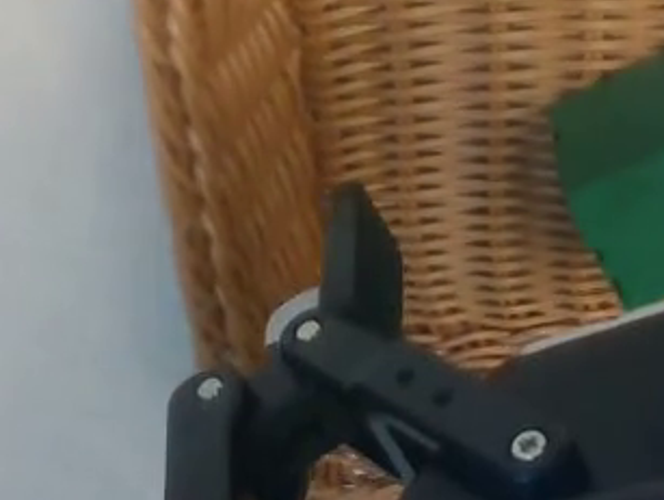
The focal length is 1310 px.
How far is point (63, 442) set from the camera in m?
0.456

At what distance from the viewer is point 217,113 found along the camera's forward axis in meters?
0.323

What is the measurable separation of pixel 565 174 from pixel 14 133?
167 millimetres

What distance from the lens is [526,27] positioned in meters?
0.351

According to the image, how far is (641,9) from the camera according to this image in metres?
0.345

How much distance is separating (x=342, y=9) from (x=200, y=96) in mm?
59

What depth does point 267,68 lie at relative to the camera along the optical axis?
0.344 m

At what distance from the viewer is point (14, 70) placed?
0.383 m

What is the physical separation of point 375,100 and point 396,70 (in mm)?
11

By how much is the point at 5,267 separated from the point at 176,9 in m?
0.149

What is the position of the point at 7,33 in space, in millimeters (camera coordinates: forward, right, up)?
(377, -90, 60)

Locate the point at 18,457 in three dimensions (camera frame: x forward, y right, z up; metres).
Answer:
(0.461, -0.108, -0.072)

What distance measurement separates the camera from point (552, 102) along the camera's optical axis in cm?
35.8

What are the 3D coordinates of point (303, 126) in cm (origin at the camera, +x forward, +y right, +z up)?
(36.8, -0.8, 3.4)

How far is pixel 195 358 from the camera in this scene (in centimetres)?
35.1

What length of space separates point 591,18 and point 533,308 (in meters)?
0.093

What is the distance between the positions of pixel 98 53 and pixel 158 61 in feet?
0.250

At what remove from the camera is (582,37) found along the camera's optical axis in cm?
35.1
